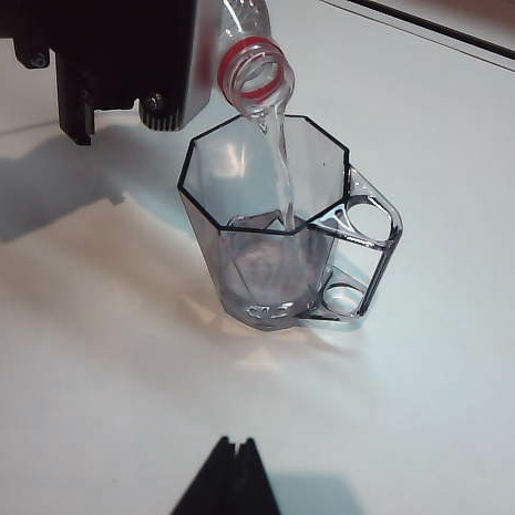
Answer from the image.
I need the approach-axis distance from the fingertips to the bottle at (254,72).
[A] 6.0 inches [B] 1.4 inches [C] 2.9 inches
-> [A] 6.0 inches
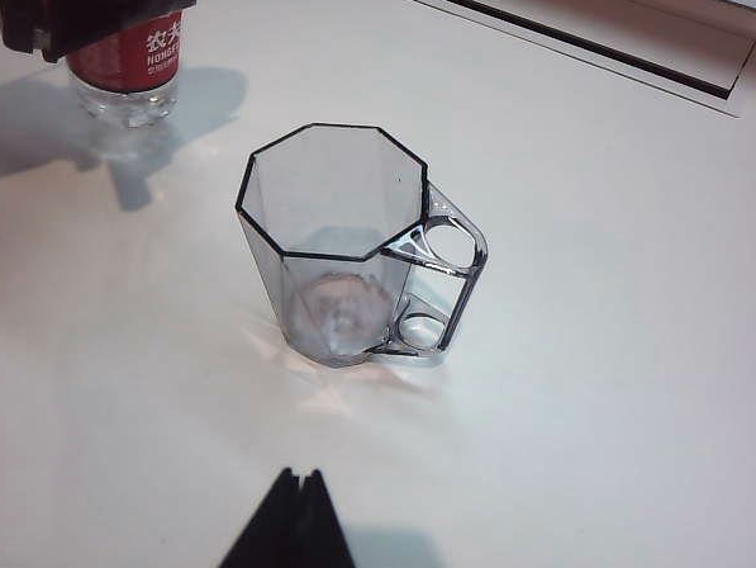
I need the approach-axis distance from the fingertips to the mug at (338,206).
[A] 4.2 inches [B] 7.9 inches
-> [B] 7.9 inches
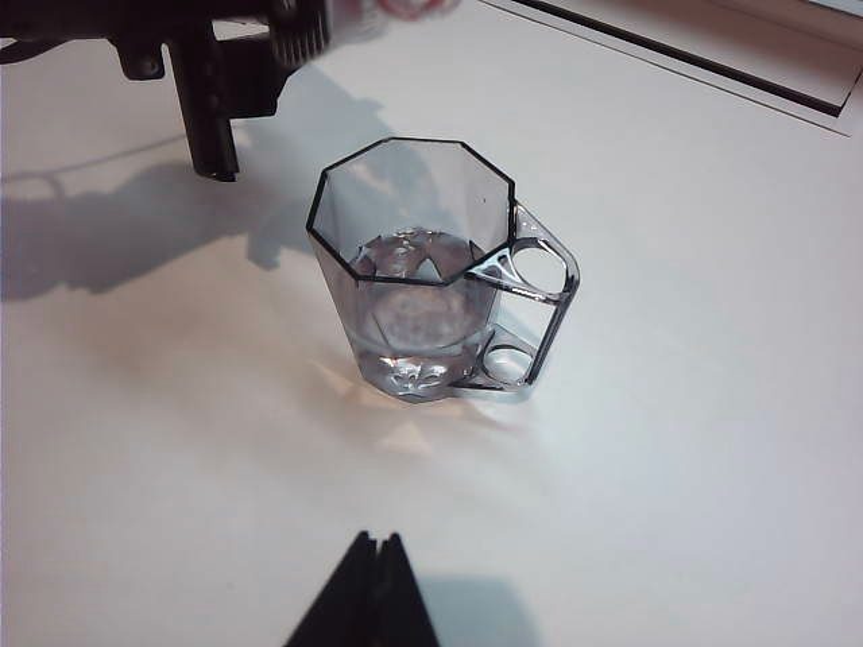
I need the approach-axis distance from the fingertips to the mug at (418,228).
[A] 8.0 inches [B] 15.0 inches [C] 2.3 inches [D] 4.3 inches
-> [A] 8.0 inches
